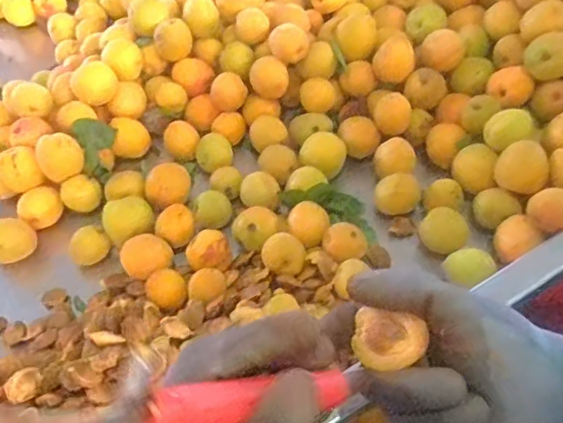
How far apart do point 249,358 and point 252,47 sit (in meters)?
0.46

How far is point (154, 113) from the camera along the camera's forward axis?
592 mm

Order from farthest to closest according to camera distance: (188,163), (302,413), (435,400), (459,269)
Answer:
(188,163)
(459,269)
(435,400)
(302,413)

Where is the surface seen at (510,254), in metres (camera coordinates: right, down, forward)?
(0.193, 0.037, 0.454)

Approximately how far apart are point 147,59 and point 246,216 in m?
0.25

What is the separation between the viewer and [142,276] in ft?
1.52

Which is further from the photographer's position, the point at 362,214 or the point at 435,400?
the point at 362,214

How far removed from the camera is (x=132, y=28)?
0.61 m

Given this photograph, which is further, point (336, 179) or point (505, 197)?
point (336, 179)

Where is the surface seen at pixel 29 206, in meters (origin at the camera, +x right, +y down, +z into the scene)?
(-0.244, -0.005, 0.522)

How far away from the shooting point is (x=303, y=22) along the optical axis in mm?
603

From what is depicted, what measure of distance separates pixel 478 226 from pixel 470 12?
265 millimetres

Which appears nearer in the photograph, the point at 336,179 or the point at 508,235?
the point at 508,235

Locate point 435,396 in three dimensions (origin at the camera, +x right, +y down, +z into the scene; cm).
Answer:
(7.4, 8.9, 26.0)

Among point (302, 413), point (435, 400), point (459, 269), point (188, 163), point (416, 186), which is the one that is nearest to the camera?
point (302, 413)

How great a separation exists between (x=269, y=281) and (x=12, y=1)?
599 millimetres

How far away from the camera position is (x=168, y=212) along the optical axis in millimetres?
493

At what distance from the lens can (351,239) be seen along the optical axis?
46.6 cm

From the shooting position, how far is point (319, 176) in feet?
1.69

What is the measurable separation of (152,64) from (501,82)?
0.37 metres

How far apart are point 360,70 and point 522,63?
0.526 feet

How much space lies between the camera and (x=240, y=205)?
0.53 metres

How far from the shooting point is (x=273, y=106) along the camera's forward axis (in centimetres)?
59.5
